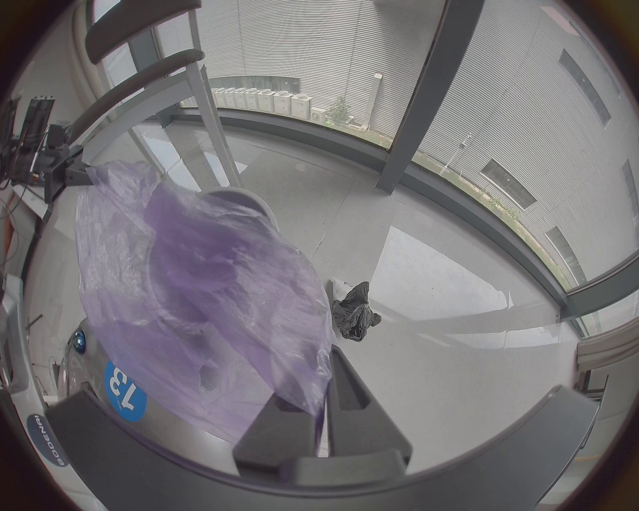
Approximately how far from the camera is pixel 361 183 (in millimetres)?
579

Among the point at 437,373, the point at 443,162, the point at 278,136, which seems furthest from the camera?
the point at 278,136

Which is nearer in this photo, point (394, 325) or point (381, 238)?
point (394, 325)

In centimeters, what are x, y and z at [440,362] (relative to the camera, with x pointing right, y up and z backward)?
(34.4, -30.5, -38.0)

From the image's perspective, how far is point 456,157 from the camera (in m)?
0.454

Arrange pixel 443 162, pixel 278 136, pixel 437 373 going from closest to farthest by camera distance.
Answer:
pixel 437 373
pixel 443 162
pixel 278 136

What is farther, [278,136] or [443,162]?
[278,136]

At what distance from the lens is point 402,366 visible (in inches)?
14.92

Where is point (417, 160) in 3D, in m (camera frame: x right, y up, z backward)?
(0.374, 0.364, -0.552)

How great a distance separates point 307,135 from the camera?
607 millimetres

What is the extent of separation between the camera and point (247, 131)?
2.225ft

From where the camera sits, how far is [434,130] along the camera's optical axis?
1.413ft

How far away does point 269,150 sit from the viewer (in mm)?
628

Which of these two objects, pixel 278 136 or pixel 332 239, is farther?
pixel 278 136

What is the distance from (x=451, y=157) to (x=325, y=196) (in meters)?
0.481

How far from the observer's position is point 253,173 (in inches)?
22.70

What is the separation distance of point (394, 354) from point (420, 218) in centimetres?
44.3

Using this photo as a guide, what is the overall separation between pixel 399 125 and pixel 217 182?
0.682 meters

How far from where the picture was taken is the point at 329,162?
61.2 cm

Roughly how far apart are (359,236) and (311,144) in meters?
0.446

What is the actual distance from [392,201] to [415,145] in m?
0.206

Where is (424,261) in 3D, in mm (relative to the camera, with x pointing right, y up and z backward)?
(322, -17, -483)

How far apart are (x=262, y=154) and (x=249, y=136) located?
6.68 inches
